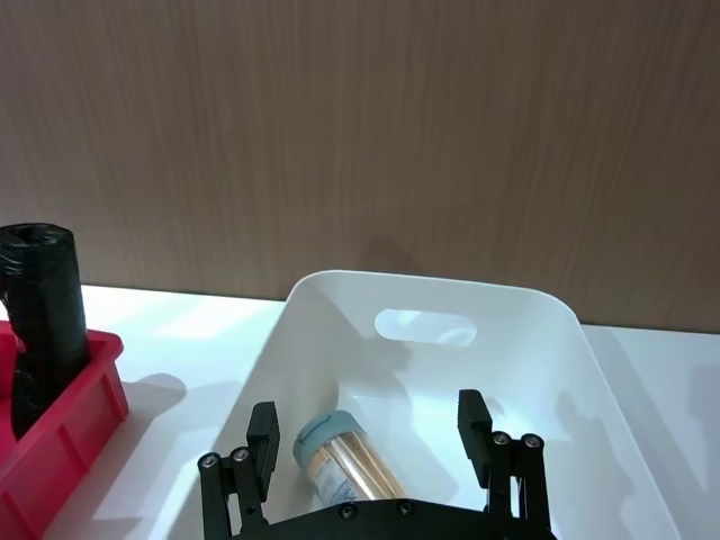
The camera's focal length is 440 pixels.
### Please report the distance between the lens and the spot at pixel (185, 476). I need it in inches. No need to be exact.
Approx. 12 in.

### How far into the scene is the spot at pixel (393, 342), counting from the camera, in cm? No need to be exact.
Approx. 35 cm.

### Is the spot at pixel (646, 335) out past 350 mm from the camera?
Yep.

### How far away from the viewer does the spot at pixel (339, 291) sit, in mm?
Approx. 332 mm.

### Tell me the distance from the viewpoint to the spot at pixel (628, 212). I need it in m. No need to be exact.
Approx. 0.40 m.

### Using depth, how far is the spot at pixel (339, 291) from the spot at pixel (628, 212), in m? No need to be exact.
Approx. 0.28 m.

